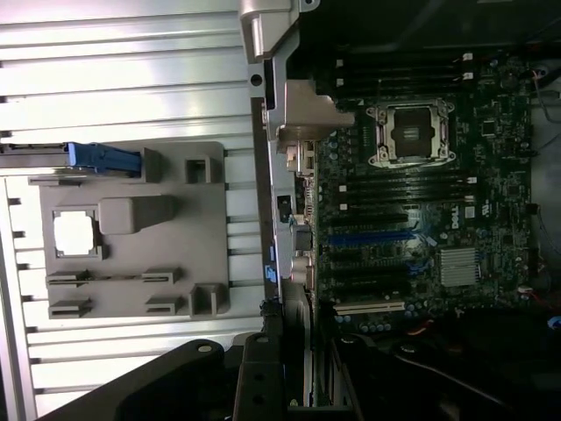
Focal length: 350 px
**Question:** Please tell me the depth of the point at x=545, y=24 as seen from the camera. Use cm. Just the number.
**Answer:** 33.5

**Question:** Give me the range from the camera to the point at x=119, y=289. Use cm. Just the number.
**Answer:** 41.4

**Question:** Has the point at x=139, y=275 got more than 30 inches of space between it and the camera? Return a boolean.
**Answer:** False

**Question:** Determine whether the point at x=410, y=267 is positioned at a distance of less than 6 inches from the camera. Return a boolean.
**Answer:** False

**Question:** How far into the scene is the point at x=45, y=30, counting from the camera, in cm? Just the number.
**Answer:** 39.6

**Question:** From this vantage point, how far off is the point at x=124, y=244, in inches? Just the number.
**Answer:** 16.2

